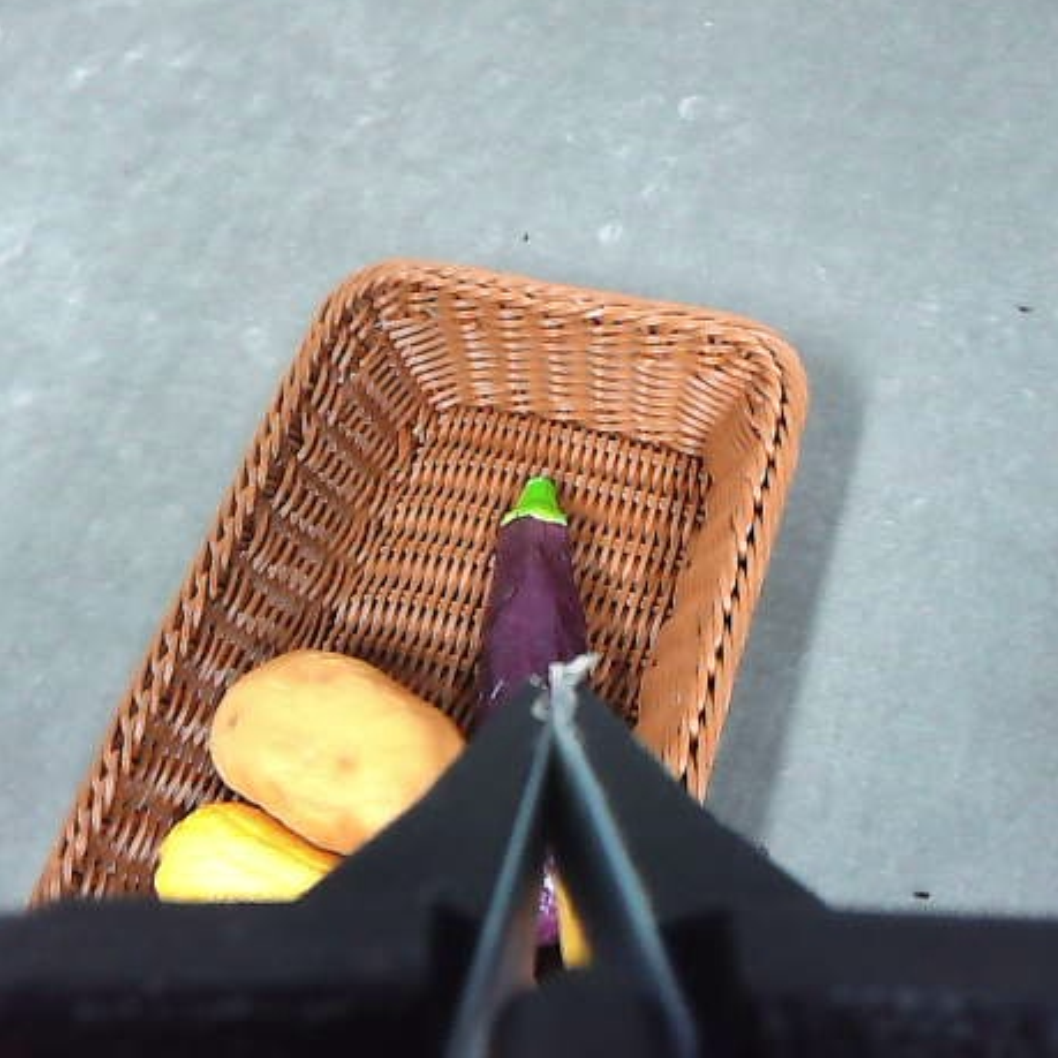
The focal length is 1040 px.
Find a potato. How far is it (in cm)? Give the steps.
Position in the image: (333, 747)
Endpoints: (277, 820), (376, 672)
Size in pixels = √((376 − 277)² + (820 − 672)²) = 178 px
Real size ≈ 5.5 cm
Depth = focal length × real size / size in pixels = 1040 × 5.5 / 178 = 32.1 cm
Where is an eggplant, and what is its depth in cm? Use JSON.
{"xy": [533, 600], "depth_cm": 36.5}
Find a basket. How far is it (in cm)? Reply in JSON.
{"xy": [734, 413], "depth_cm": 39.2}
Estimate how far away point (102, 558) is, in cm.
44.4
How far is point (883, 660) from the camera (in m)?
0.387
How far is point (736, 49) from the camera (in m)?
0.529
